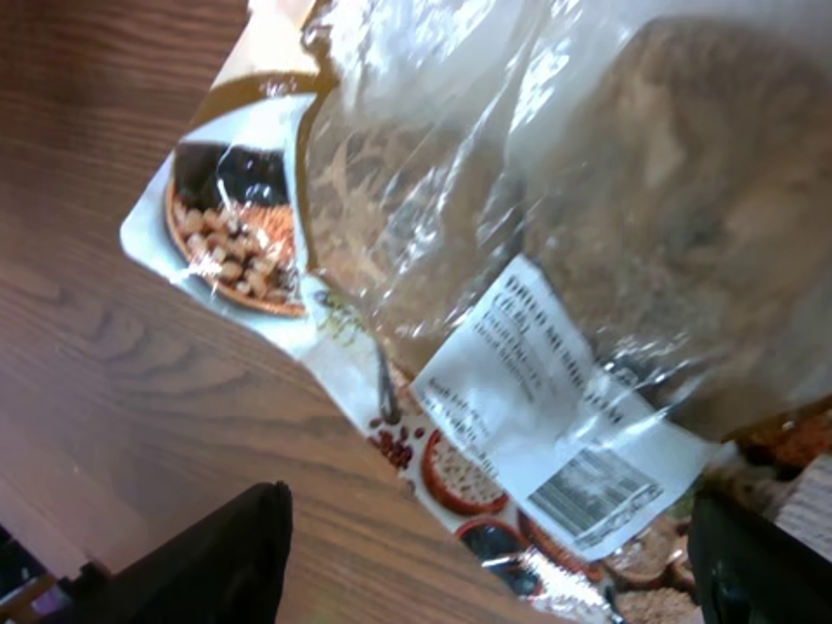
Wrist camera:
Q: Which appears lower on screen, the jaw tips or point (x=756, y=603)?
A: point (x=756, y=603)
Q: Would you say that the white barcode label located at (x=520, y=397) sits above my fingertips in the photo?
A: yes
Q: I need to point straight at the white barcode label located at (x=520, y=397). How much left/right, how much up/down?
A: right 5 mm, up 16 mm
